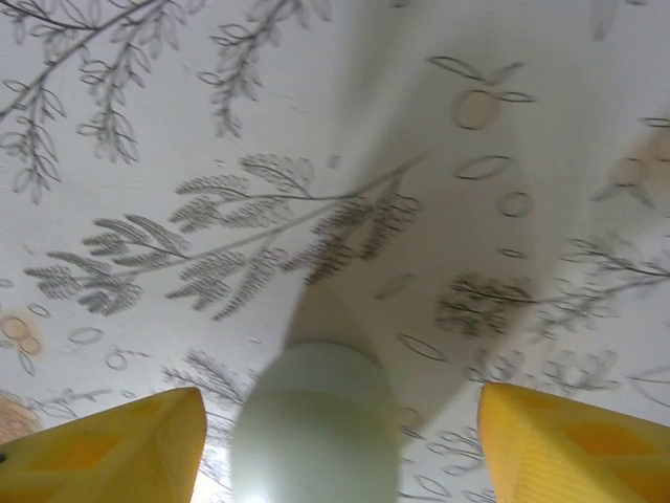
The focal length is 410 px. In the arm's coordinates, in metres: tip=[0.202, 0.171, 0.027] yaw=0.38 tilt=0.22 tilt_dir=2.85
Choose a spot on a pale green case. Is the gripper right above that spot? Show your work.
Pale green case: at (312, 409)
Where the gripper would land: (343, 407)
Offset right in the picture ≈ -0.005 m
Offset up in the picture ≈ 0.006 m
Picture right, in the arm's axes = (cos(yaw), sin(yaw)) = (cos(0.38), sin(0.38)) = (0.929, 0.371)
Picture up, in the arm's axes = (-sin(yaw), cos(yaw)) = (-0.371, 0.929)
Move = offset right × picture right + offset up × picture up = -0.005 × (0.929, 0.371) + 0.006 × (-0.371, 0.929) = (-0.007, 0.004) m
Goal = tip + move = (0.202, 0.171) + (-0.007, 0.004) = (0.195, 0.175) m
Length of the move = √((-0.007)² + 0.004²) = 0.008 m
Lined up (within 0.02 m)? 0.008 < 0.02, so yes
